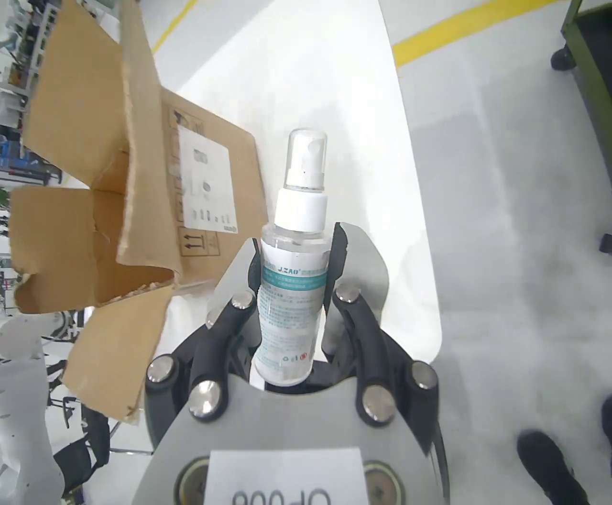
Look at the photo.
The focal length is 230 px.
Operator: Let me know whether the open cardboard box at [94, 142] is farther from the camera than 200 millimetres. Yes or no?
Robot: yes
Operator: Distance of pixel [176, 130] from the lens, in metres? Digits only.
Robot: 0.250
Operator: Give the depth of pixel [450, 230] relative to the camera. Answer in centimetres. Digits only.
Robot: 73.7
